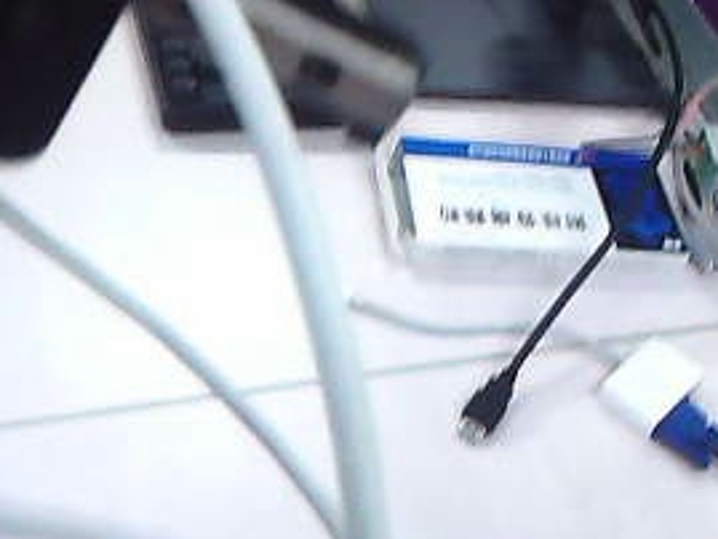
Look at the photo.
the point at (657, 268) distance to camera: 79 cm.
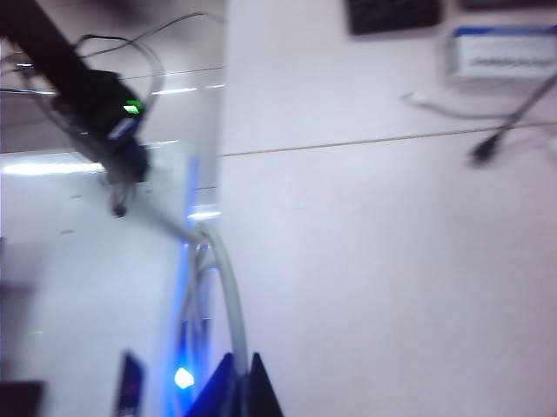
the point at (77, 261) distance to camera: 47 cm.
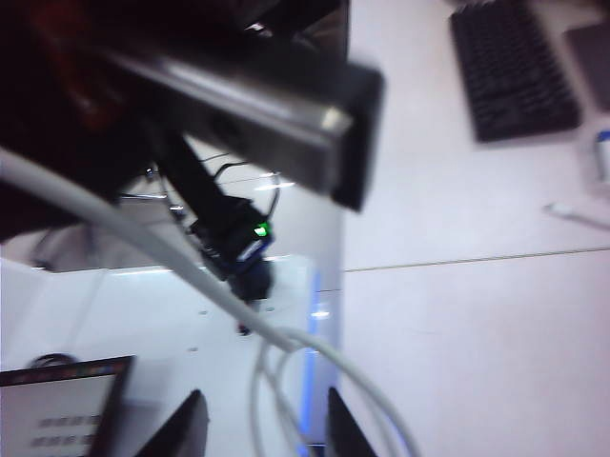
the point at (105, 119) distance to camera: 7 cm.
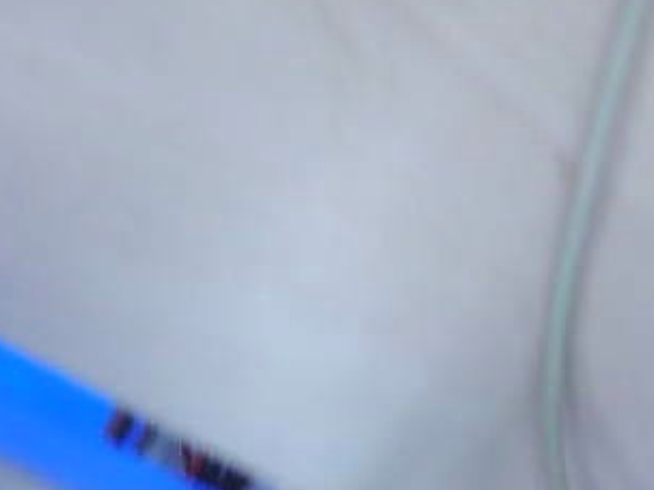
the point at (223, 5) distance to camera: 18 cm.
